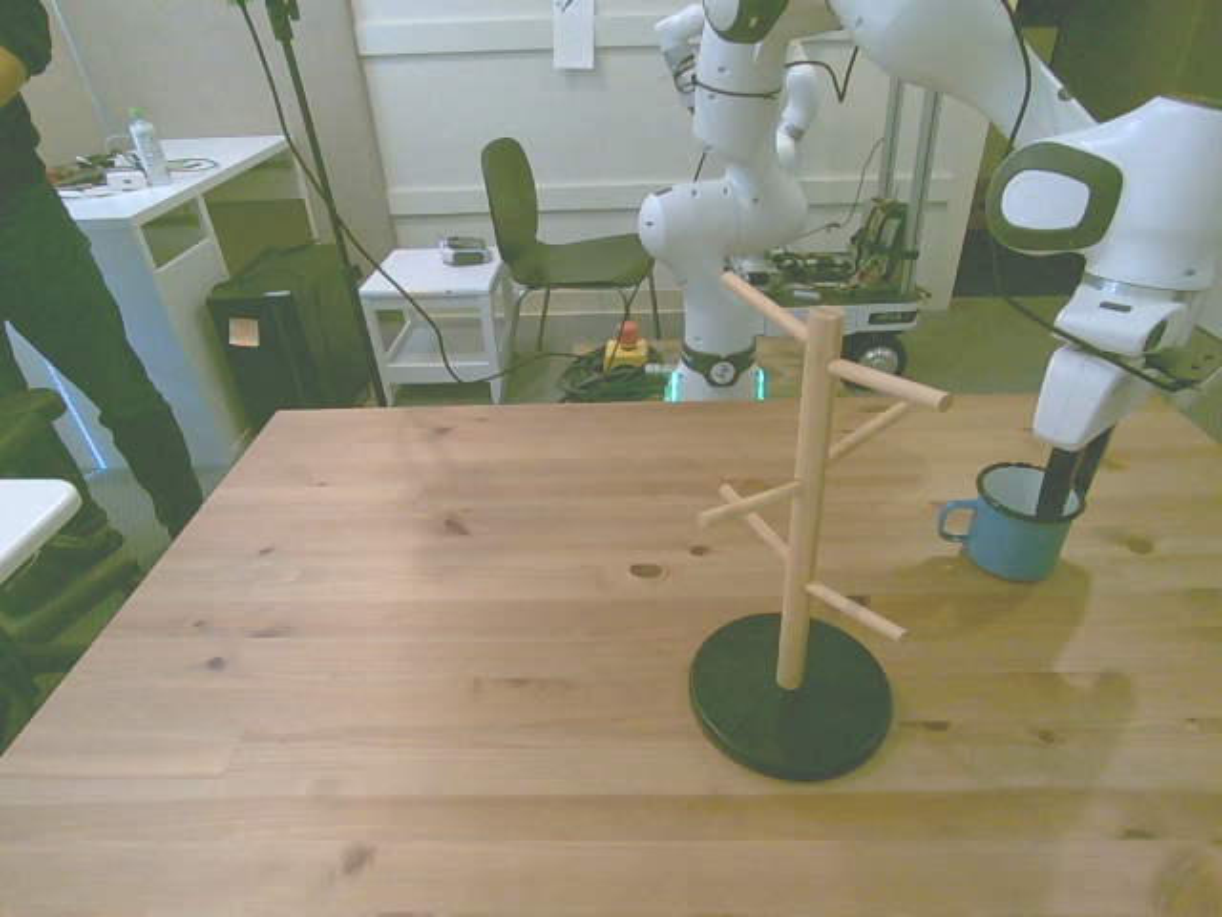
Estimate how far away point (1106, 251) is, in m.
0.581
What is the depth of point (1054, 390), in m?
0.578
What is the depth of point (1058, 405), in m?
0.577
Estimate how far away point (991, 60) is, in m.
0.688
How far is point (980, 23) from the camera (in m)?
0.661
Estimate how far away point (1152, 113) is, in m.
0.544
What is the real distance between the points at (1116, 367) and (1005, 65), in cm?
33.0
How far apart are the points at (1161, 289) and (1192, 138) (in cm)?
10.6
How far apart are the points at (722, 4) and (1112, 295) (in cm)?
48.4
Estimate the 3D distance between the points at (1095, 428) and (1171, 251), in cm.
14.1
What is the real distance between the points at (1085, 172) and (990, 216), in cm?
8.2
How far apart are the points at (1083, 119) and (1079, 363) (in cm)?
27.1
